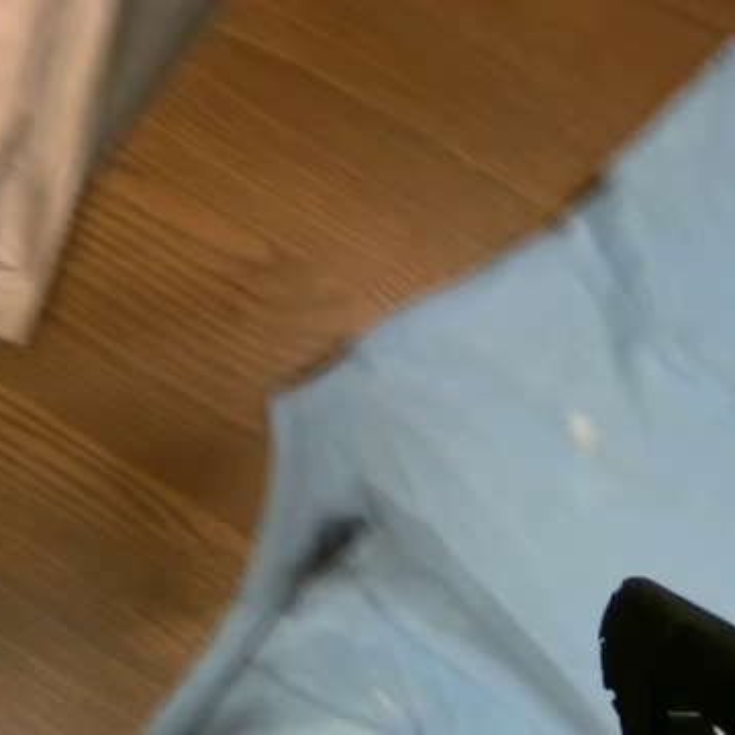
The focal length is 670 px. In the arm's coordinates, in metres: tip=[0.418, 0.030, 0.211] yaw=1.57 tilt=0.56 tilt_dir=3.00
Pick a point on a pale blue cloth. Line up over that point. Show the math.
Pale blue cloth: pixel (625, 415)
Spot straight below the gripper: (258, 486)
Gap right in the picture ≈ 0.178 m
Gap up in the picture ≈ 0.035 m
Picture right, in the arm's axes = (cos(yaw), sin(yaw)) = (cos(1.57), sin(1.57)) = (0.001, 1.000)
Picture up, in the arm's axes = (-sin(yaw), cos(yaw)) = (-1.000, 0.001)
Move = gap right · picture right + gap up · picture up = 0.178 · (0.001, 1.000) + 0.035 · (-1.000, 0.001) = (-0.035, 0.178) m
Target = tip + move = (0.418, 0.030) + (-0.035, 0.178) = (0.383, 0.208) m
Distance to move = √((-0.035)² + 0.178²) = 0.181 m
Lined up to begin with (within 0.02 m)? 0.181 ≥ 0.02, so no
